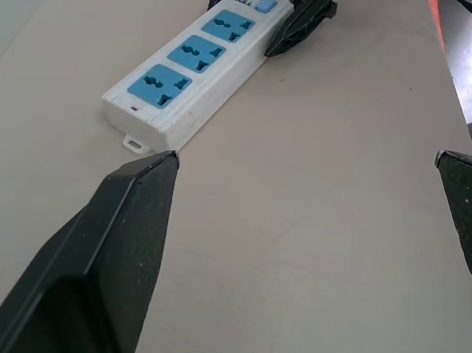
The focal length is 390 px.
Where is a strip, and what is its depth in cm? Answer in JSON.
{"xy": [195, 60], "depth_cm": 29.4}
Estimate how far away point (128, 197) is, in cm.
7.3
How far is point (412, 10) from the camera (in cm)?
38.7
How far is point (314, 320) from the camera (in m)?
0.210
